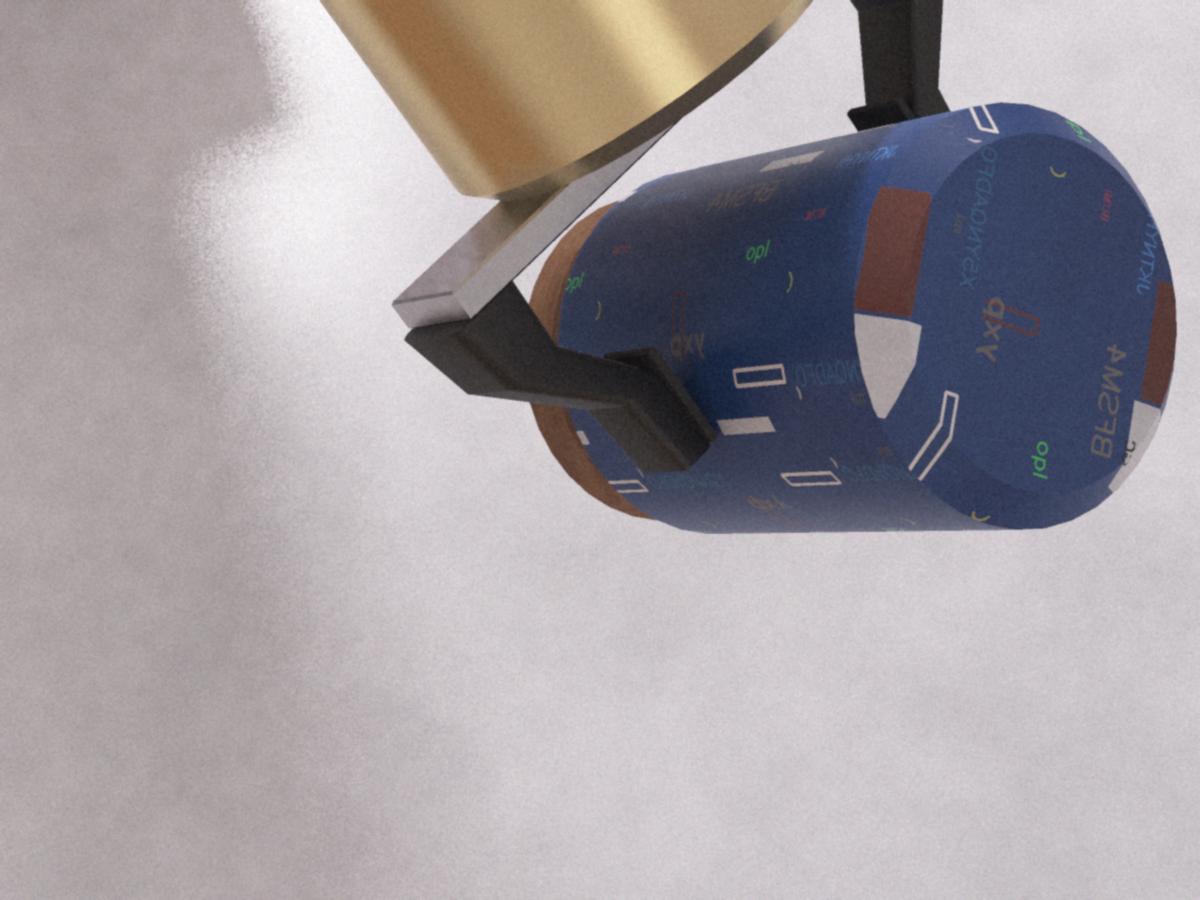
(1) What's the camera depth reading for the spot at pixel 638,463?
Solution: It's roughly 46.0 cm from the lens.
(2) How far do you reckon the spot at pixel 638,463 is from the spot at pixel 1113,269?
Solution: It comes to 8.9 cm.
(3) Work out how far the spot at pixel 306,524 is from the camera's viewpoint.
Solution: 68.1 cm.
